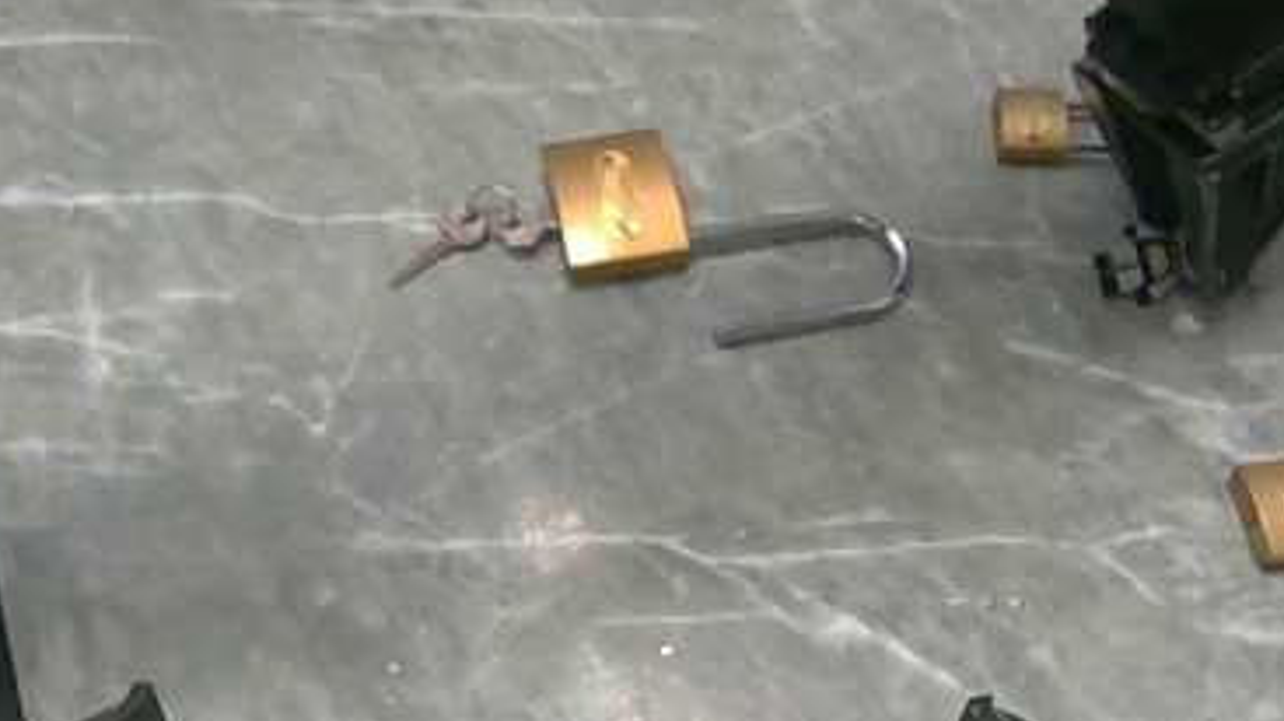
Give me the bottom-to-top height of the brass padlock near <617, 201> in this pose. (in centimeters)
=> around 1.7 centimetres
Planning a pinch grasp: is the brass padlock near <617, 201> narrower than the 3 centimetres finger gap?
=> no
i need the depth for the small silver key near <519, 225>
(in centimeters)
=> around 51.7 centimetres
